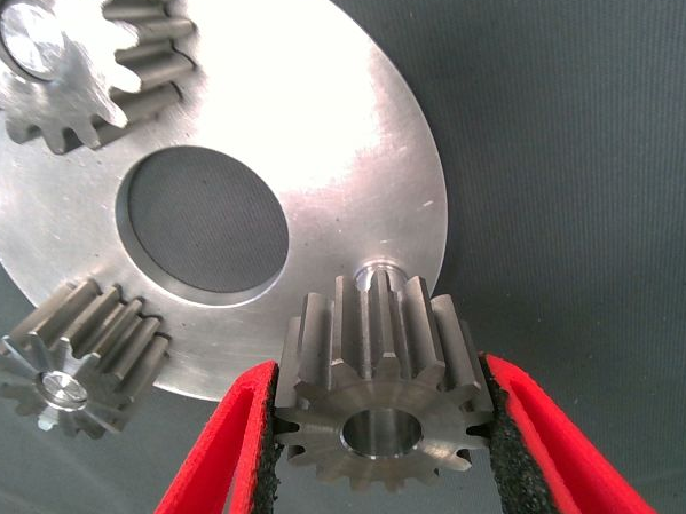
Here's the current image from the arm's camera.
Can you tell how far the flat silver disc located at (346,178) is from the camera?

11.3 centimetres

Is point (526,190) located more distant from the camera compared to point (564,388)?

nope

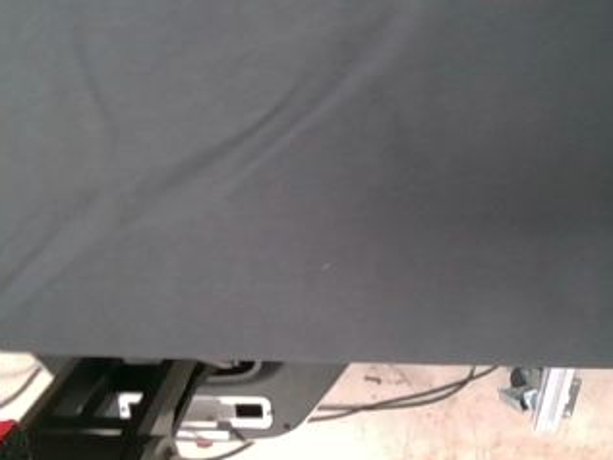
Can you tell how far point (612,89) is from the camera?

19.1 centimetres

Is point (391,60) located more distant from the camera compared to point (20,229)?

nope

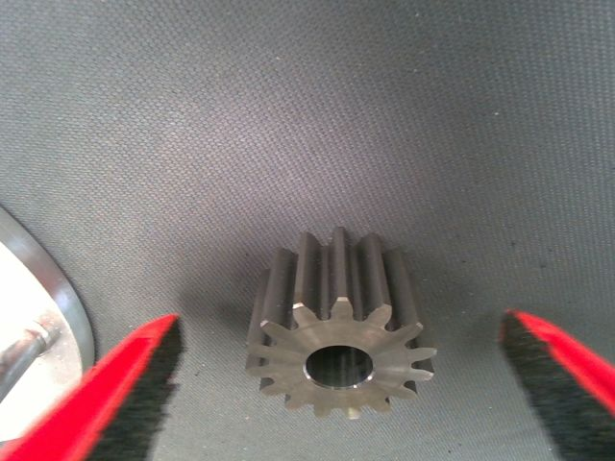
Can you tell how far point (301,35) is from the camera?

6.6 centimetres

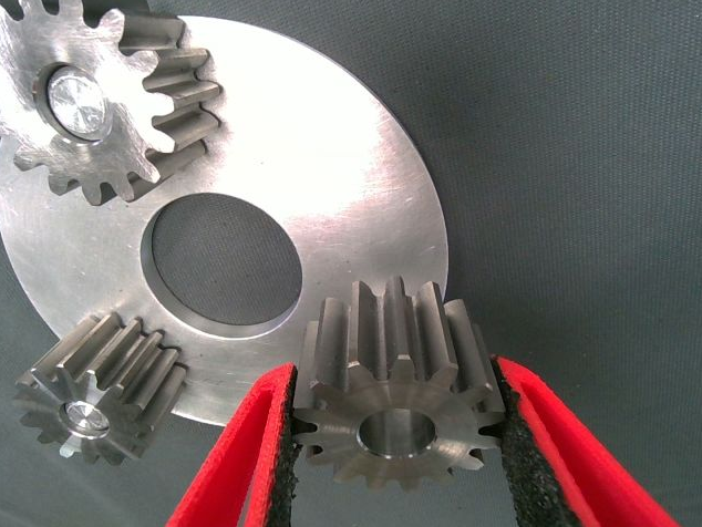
Can you tell how far point (426,225) is from the camera?

11.9 centimetres

